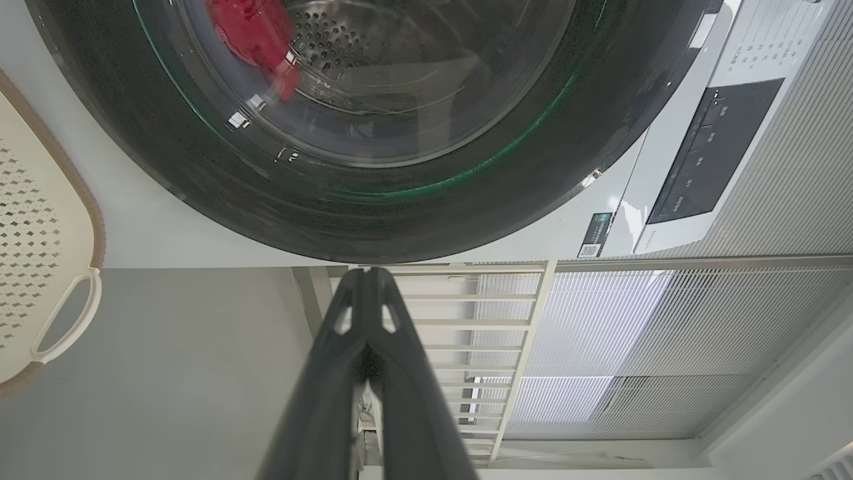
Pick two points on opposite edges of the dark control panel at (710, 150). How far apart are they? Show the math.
Real size ≈ 15.1 cm
Edge pixels: (675, 219), (745, 84)
Size in pixels = √((745 - 675)² + (219 - 84)²) = 152 px
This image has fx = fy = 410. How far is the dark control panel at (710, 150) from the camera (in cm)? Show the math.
Distance from the camera = focal length · real size / size in pixels = 410 · 15.1 / 152 = 40.7 cm
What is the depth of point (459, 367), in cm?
232.7
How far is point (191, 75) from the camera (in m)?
0.340
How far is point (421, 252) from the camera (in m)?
0.409
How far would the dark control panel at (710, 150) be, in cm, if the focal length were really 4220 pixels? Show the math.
Distance from the camera = focal length · real size / size in pixels = 4220 · 15.1 / 152 = 419.2 cm
